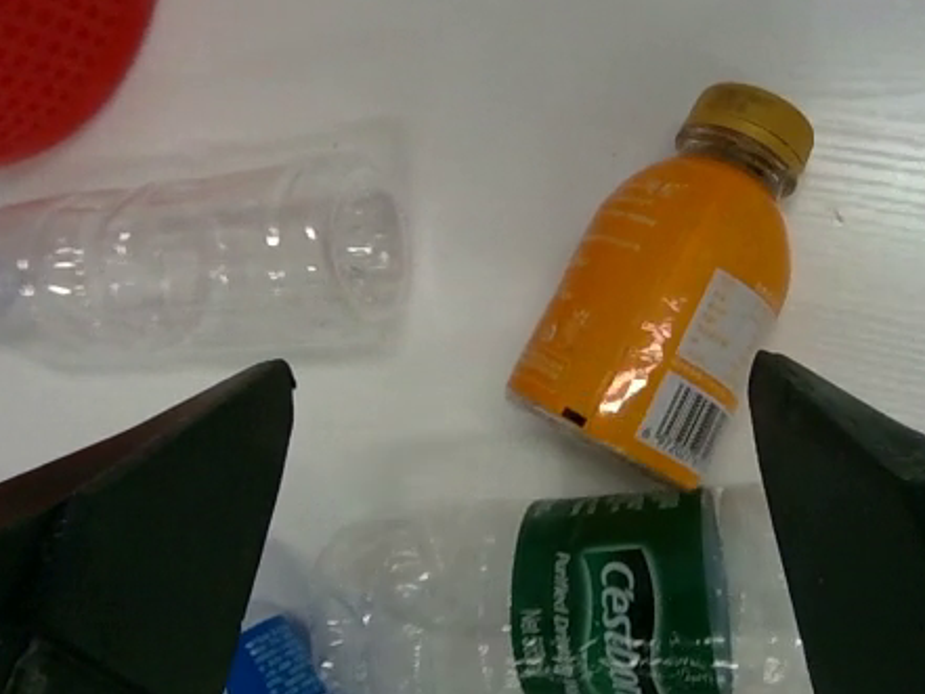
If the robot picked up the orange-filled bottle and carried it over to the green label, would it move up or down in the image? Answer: Down.
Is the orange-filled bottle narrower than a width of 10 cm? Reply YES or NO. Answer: YES.
